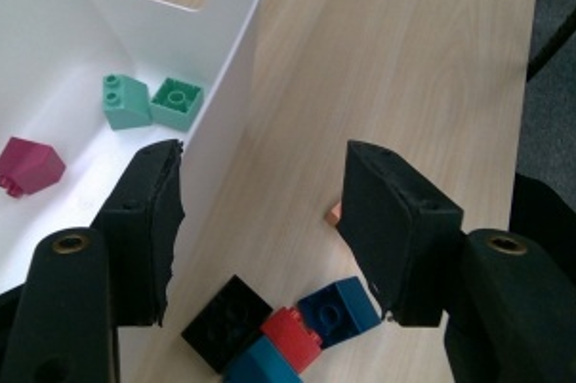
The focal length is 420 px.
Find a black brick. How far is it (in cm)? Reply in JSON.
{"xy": [235, 313], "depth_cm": 24.8}
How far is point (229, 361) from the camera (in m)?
0.236
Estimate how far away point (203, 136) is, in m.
0.181
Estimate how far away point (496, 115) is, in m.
0.341
